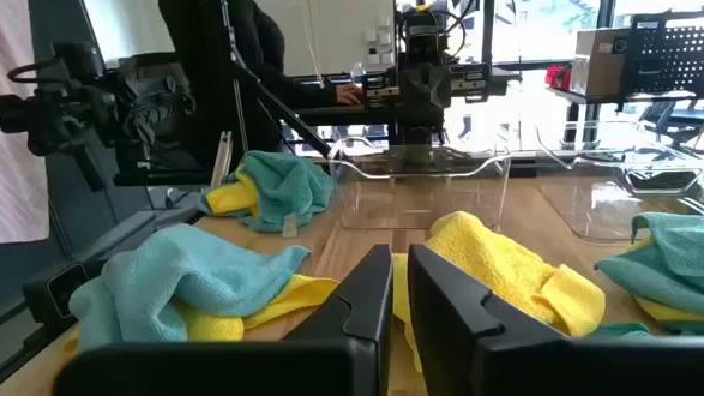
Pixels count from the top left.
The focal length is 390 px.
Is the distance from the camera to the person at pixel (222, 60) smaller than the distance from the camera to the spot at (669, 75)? yes
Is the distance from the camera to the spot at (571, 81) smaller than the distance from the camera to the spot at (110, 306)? no
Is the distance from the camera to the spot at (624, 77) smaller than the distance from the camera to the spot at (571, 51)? yes
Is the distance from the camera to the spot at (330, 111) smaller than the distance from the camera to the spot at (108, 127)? no
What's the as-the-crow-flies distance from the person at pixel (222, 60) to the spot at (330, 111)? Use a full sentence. The distance from the person at pixel (222, 60) to the spot at (330, 111) is 1.9 ft.
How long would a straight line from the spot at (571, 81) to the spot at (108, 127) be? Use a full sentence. Taking depth into account, the spot at (571, 81) and the spot at (108, 127) are 8.9 ft apart.
